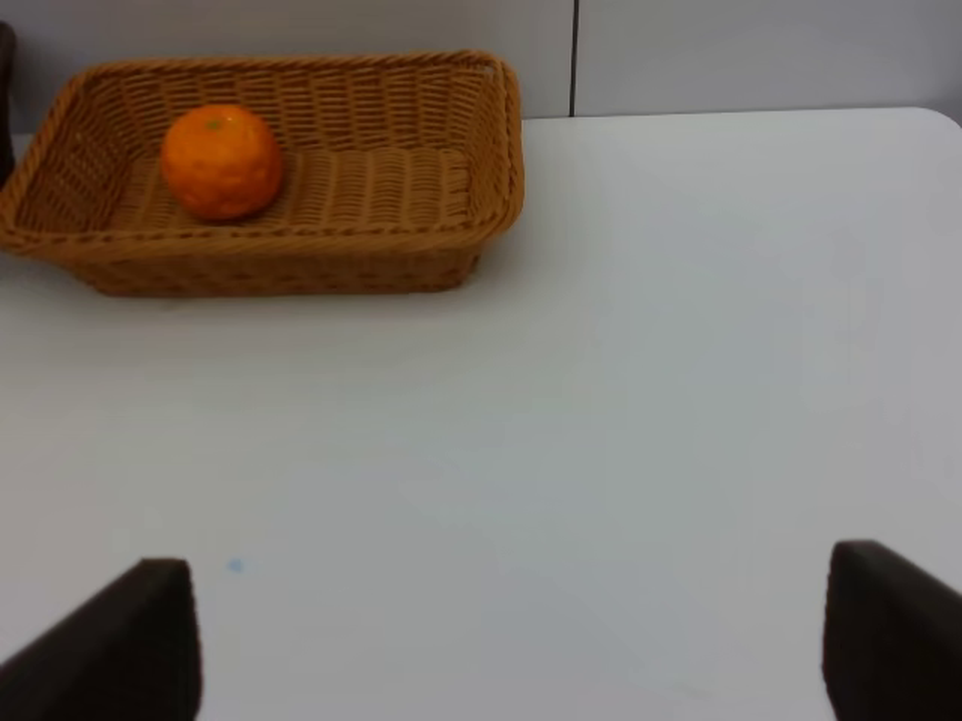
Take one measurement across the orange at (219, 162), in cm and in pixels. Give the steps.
Actual size ≈ 7.3 cm
Opposite edges: (161, 162), (281, 162)
Size in pixels = 281 - 161 = 120 px
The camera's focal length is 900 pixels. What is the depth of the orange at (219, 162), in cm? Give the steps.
Distance = focal length · actual size / size in pixels = 900 · 7.3 / 120 = 54.8 cm
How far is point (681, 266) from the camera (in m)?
0.563
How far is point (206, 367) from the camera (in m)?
0.520
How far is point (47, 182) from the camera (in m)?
0.537
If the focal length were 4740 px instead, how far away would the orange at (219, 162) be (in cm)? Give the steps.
Distance = focal length · actual size / size in pixels = 4740 · 7.3 / 120 = 288.4 cm
